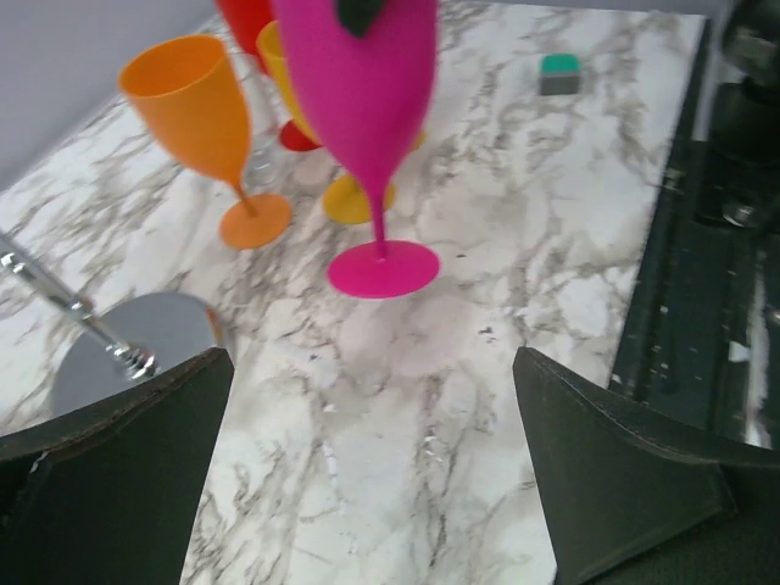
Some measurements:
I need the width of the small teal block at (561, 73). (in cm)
4.2 centimeters
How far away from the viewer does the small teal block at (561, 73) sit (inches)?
20.5 inches
